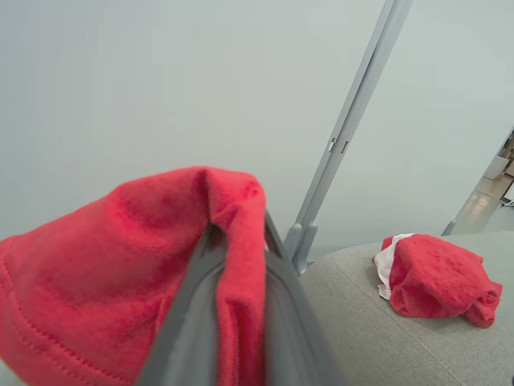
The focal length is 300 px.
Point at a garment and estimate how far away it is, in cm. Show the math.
Position in the image: (433, 274)
Endpoints: (431, 317), (442, 240)
Apparent size = sqrt((442 - 431)^2 + (317 - 240)^2) = 78 px
Actual size ≈ 11.8 cm
Depth = focal length * actual size / apparent size = 300 * 11.8 / 78 = 45.4 cm
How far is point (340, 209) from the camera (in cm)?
91.5
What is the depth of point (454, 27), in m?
0.749
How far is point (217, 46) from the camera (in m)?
0.512
